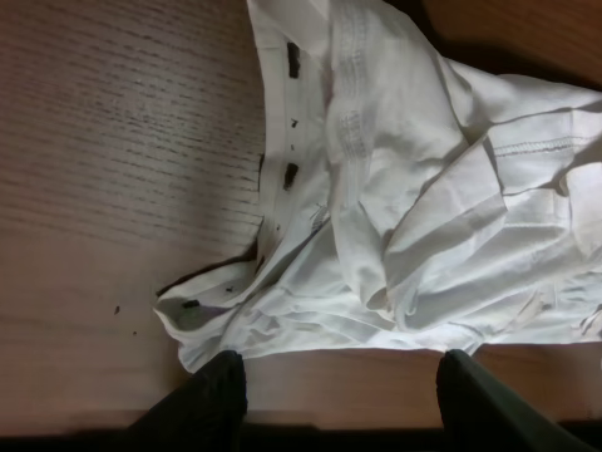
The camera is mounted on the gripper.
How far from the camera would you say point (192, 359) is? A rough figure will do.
274 millimetres

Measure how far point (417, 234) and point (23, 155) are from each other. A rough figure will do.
183 millimetres

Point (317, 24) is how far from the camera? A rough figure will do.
158 millimetres

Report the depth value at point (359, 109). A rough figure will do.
168 millimetres

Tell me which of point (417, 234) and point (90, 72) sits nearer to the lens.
Point (90, 72)

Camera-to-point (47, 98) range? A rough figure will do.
174 millimetres

